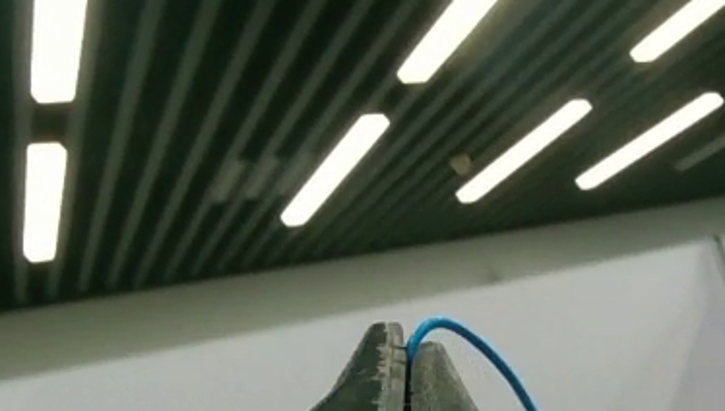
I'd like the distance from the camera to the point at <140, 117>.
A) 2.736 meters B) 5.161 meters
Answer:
A) 2.736 meters
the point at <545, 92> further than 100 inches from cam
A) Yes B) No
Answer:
A) Yes
